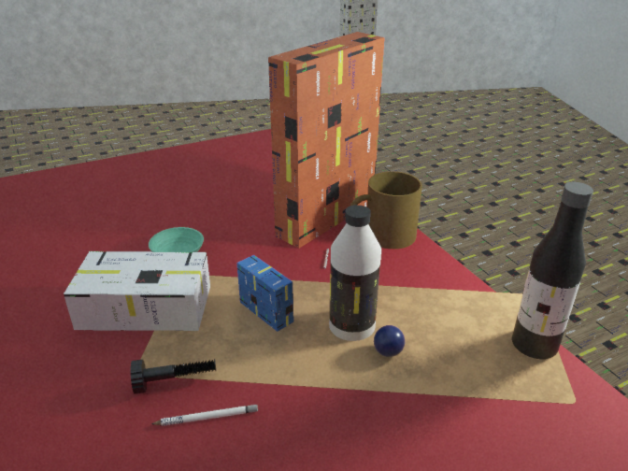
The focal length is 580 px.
Operator: In this picture, how far from the camera is the spot at pixel (430, 206) (millimeters)? Format: JSON
Robot: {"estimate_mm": 2877}
Operator: Tell me which of the mug at pixel (392, 210) and the bottle at pixel (553, 278) sits nearer to the lens. Format: JSON
Robot: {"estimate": "bottle"}
Operator: Determine whether the box at pixel (265, 292) is positioned at a distance of less than 400 mm from the camera. Format: JSON
Robot: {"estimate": false}
Operator: Who's closer to the camera, the spot at pixel (146, 220) or the spot at pixel (250, 287)? Format: JSON
Robot: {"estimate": "spot at pixel (250, 287)"}
Operator: I want to know how far the spot at pixel (204, 275) is from the camera. Measure in millimeters. Format: JSON
Robot: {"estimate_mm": 807}
Operator: Say which is more distant from the camera: the spot at pixel (319, 272) or the spot at pixel (567, 289). Format: JSON
Robot: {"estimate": "spot at pixel (319, 272)"}
Operator: What is the depth value of the spot at pixel (88, 433) (millimeters)? Format: JSON
Robot: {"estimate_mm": 638}
